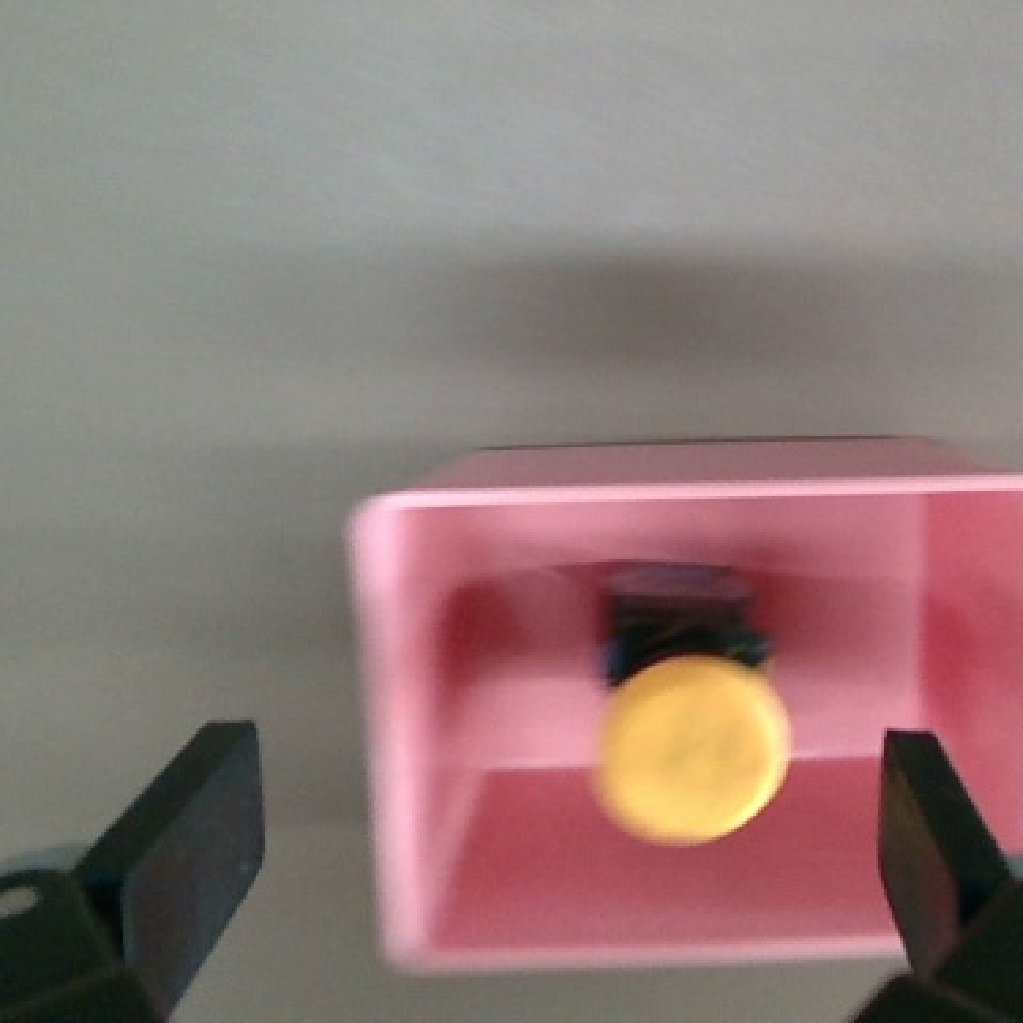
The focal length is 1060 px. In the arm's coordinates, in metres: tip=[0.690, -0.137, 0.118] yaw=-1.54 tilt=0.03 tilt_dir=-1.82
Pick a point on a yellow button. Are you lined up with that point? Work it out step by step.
Yellow button: at (694, 748)
Spot straight below the gripper: (593, 538)
Offset right in the image ≈ 0.021 m
Offset up in the image ≈ -0.023 m
Image right, in the arm's axes = (cos(yaw), sin(yaw)) = (cos(-1.54), sin(-1.54)) = (0.031, -1.000)
Image up, in the arm's axes = (-sin(yaw), cos(yaw)) = (1.000, 0.031)
Move = offset right * image right + offset up * image up = 0.021 * (0.031, -1.000) + (-0.023) * (1.000, 0.031) = (-0.022, -0.022) m
Target = tip + move = (0.690, -0.137) + (-0.022, -0.022) = (0.668, -0.159) m
Distance to move = sqrt((-0.022)^2 + (-0.022)^2) = 0.031 m
Lined up (within 0.02 m)? 0.031 >= 0.02, so no
